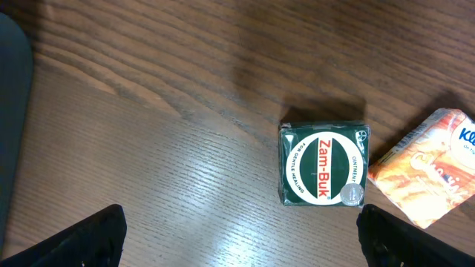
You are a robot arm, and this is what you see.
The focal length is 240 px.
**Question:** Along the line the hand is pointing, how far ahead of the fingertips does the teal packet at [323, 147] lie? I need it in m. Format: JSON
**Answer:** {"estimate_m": 0.081}

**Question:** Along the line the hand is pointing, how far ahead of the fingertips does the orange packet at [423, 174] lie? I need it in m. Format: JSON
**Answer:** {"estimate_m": 0.066}

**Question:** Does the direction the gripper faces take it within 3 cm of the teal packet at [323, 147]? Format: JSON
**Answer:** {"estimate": false}

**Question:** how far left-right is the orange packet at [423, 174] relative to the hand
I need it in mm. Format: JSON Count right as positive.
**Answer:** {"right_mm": 129}

